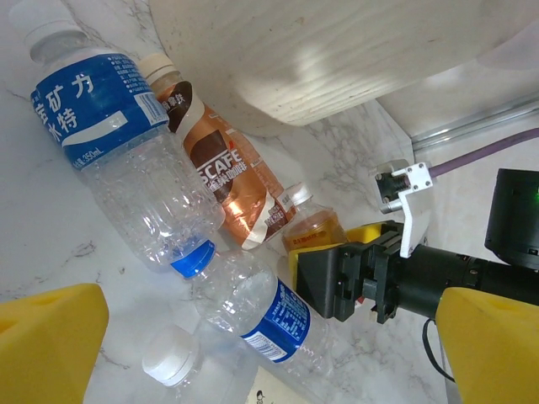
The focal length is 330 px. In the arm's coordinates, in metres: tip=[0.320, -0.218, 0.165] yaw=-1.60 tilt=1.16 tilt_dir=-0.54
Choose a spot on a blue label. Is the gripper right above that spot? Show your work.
Blue label: pixel (269, 316)
Going straight down, the gripper lands at: (74, 318)
Offset right in the image ≈ 0.108 m
Offset up in the image ≈ 0.007 m
Image right, in the arm's axes = (cos(yaw), sin(yaw)) = (cos(-1.60), sin(-1.60)) = (-0.029, -1.000)
Image up, in the arm's axes = (-sin(yaw), cos(yaw)) = (1.000, -0.029)
Move = offset right × image right + offset up × image up = 0.108 × (-0.029, -1.000) + 0.007 × (1.000, -0.029) = (0.004, -0.108) m
New position = tip + move = (0.320, -0.218) + (0.004, -0.108) = (0.324, -0.326) m
Distance to move = √(0.004² + (-0.108)²) = 0.108 m
Lined up (within 0.02 m)? 0.108 ≥ 0.02, so no
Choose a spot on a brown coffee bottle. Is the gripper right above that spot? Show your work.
Brown coffee bottle: pixel (227, 185)
Going straight down, the gripper lands at: (74, 318)
Offset right in the image ≈ 0.063 m
Offset up in the image ≈ 0.093 m
Image right, in the arm's axes = (cos(yaw), sin(yaw)) = (cos(-1.60), sin(-1.60)) = (-0.029, -1.000)
Image up, in the arm's axes = (-sin(yaw), cos(yaw)) = (1.000, -0.029)
Move = offset right × image right + offset up × image up = 0.063 × (-0.029, -1.000) + 0.093 × (1.000, -0.029) = (0.091, -0.066) m
New position = tip + move = (0.320, -0.218) + (0.091, -0.066) = (0.411, -0.284) m
Distance to move = √(0.091² + (-0.066)²) = 0.112 m
Lined up (within 0.02 m)? 0.112 ≥ 0.02, so no
